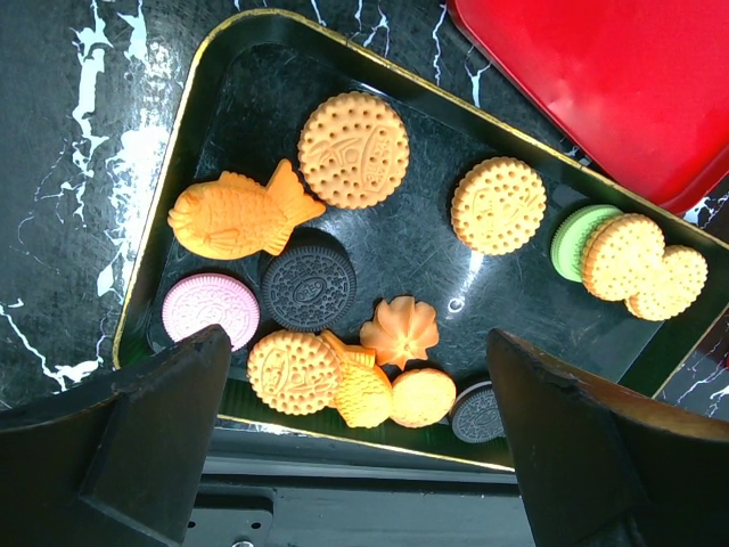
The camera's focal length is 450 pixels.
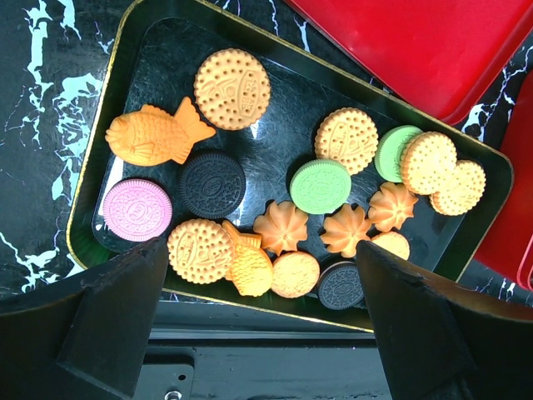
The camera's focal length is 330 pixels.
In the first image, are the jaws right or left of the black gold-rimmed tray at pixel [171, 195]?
right
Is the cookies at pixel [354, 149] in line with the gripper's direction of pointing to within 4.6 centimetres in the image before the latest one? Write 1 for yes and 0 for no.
1
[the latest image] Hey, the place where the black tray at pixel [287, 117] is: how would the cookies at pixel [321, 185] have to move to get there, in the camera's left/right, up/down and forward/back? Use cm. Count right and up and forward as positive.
[-2.4, +4.7, -0.5]
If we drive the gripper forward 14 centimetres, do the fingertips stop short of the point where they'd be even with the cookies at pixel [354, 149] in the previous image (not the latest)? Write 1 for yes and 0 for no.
0
